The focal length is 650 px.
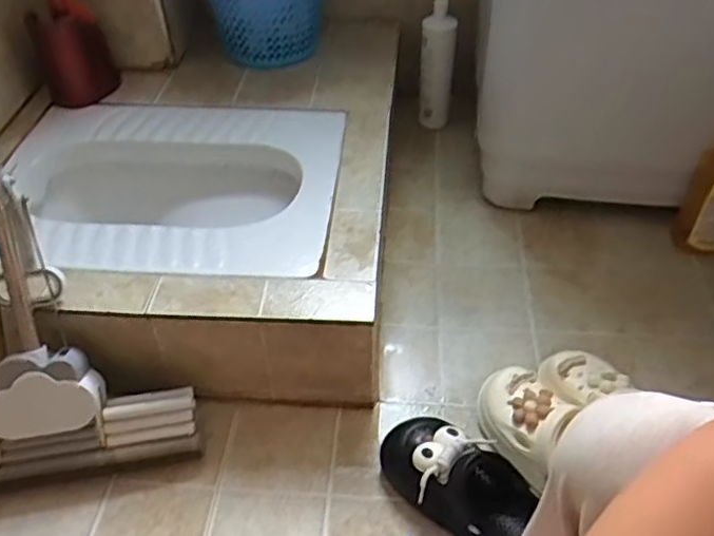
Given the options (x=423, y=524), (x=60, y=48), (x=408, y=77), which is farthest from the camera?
(x=408, y=77)

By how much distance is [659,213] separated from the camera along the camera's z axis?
1.15m

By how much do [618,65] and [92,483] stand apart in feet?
2.87

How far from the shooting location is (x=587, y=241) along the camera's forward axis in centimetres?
113.2

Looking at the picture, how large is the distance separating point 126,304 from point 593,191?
31.53 inches

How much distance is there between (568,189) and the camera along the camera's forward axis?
45.51 inches

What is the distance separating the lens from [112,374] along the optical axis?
0.93 m

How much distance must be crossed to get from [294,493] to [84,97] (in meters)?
0.90

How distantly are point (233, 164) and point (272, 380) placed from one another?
43.2 cm

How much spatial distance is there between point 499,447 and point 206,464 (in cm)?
39.9

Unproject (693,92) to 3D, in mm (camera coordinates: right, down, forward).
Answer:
(452, -236, 870)

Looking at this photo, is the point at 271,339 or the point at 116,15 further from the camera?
the point at 116,15

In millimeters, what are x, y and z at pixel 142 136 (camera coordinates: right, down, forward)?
(-391, -239, 1173)

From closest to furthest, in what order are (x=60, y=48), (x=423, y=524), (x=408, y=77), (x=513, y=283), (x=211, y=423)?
1. (x=423, y=524)
2. (x=211, y=423)
3. (x=513, y=283)
4. (x=60, y=48)
5. (x=408, y=77)

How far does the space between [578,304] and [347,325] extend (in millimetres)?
433

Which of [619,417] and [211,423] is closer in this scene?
[619,417]

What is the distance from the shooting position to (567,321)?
40.44 inches

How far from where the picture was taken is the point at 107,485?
2.832 ft

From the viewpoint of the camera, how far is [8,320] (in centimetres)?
83.7

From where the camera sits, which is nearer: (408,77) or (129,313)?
(129,313)

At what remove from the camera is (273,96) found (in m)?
1.31

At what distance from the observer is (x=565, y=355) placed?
93.5cm

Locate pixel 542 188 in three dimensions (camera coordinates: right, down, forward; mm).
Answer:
(336, -144, 1172)
